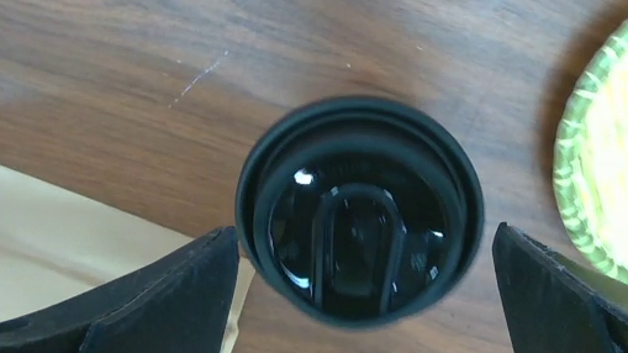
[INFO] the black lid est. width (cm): 8.1
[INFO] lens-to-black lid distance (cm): 15.2
